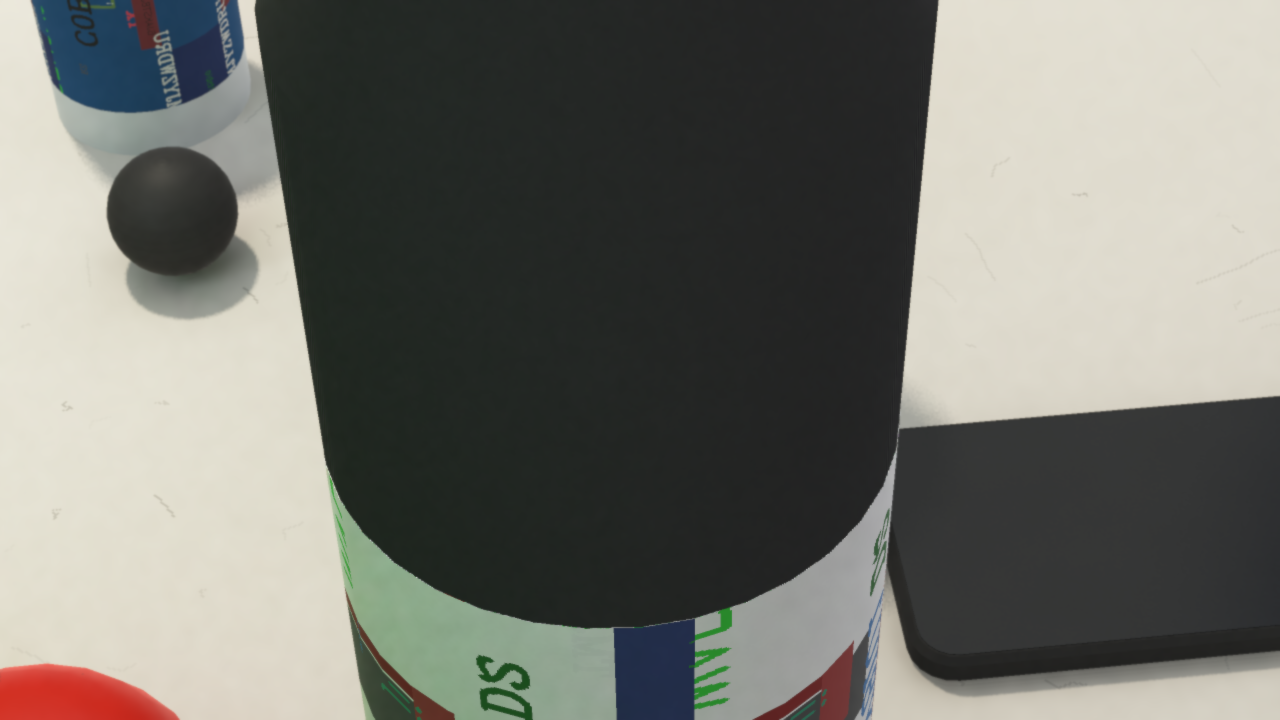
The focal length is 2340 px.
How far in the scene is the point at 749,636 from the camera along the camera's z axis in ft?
1.098

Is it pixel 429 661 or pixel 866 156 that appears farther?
pixel 429 661

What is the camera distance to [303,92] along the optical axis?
0.284 m

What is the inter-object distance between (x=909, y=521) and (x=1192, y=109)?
0.183 metres

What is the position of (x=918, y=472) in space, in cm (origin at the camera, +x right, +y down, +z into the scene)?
(6.5, 2.6, 54.4)

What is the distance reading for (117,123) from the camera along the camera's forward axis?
634 mm

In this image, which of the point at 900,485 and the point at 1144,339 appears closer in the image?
the point at 900,485

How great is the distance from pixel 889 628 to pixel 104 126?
262 millimetres

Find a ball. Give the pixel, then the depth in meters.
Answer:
[172,211], 0.584 meters

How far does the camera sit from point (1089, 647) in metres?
0.508

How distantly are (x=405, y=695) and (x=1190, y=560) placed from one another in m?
0.229

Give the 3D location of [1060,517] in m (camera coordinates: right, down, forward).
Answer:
(0.096, 0.036, 0.533)

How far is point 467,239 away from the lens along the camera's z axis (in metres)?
0.278

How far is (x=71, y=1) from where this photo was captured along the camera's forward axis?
0.607 metres

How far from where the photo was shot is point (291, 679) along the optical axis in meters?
0.514

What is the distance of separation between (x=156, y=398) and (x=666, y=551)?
0.945 feet

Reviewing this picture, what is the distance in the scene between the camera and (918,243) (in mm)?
612

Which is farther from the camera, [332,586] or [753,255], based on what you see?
[332,586]
